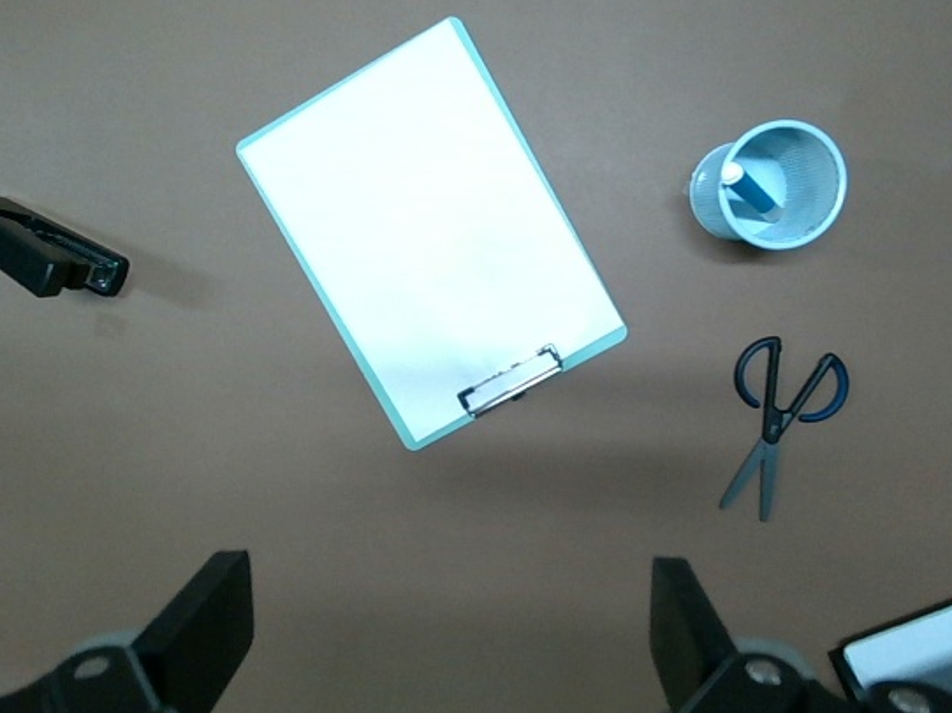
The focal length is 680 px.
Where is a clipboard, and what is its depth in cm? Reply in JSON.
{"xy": [405, 191], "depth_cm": 58.5}
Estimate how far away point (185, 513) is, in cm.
63.1
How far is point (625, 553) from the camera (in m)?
0.613
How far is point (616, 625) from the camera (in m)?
0.622
